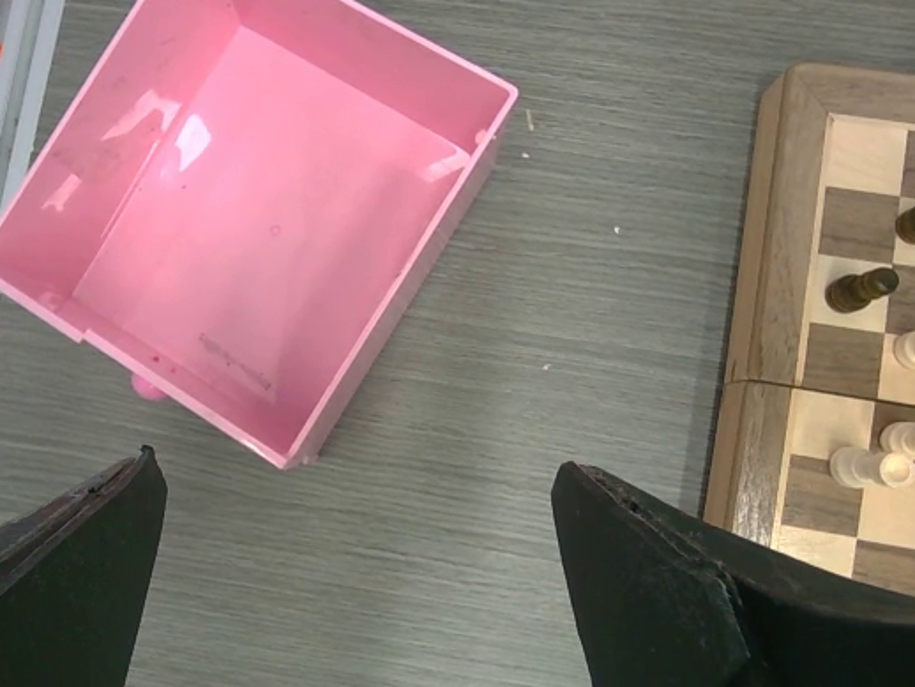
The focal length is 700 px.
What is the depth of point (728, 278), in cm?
31.7
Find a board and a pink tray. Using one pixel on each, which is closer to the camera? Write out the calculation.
Board: at (848, 138), depth ≈ 29.3 cm
Pink tray: at (267, 159), depth ≈ 33.1 cm
Comparison: 29.3 < 33.1
Closer: board
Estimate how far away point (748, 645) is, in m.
0.076
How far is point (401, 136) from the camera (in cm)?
32.7
